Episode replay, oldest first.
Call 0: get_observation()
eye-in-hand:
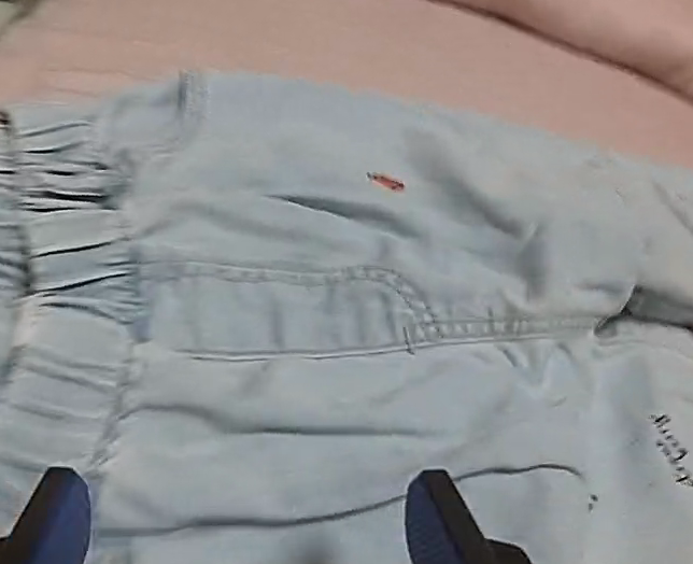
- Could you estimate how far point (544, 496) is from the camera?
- 0.186 m
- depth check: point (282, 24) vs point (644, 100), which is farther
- Point (644, 100)
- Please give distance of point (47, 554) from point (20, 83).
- 0.253 m
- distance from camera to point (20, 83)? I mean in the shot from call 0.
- 0.274 m
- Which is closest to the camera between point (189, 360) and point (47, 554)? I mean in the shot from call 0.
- Point (47, 554)
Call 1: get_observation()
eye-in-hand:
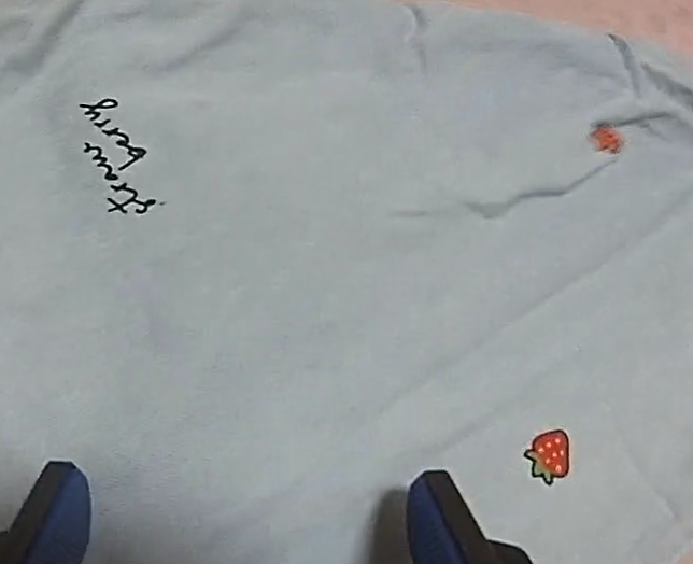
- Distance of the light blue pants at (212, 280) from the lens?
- 0.129 m
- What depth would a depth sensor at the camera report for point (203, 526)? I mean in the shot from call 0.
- 0.150 m
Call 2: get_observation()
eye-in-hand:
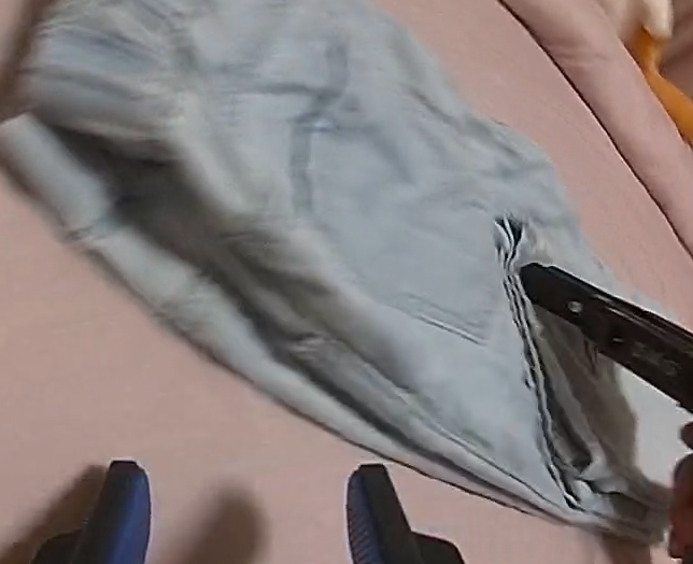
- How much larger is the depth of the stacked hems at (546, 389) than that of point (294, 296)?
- 0.101 m
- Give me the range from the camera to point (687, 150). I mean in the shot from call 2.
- 0.881 m
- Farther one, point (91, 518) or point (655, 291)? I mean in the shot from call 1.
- Point (655, 291)
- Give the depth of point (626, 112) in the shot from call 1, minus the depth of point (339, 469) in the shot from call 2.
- 0.071 m
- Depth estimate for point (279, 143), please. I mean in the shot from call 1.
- 0.155 m
